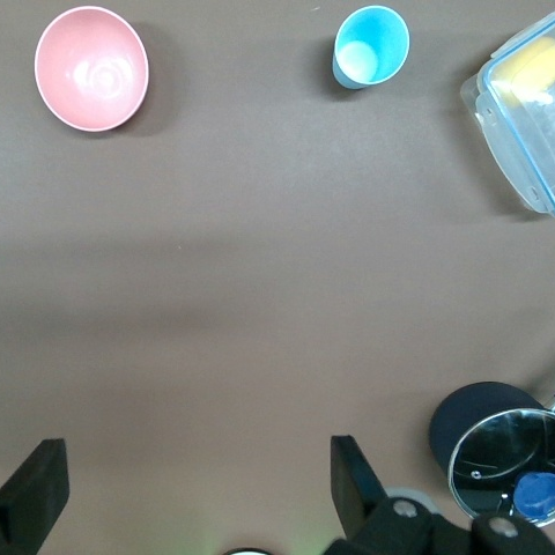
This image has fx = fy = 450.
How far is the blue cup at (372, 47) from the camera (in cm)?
51.7
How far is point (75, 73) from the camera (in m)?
0.545
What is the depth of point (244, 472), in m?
0.670
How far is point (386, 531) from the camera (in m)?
0.096
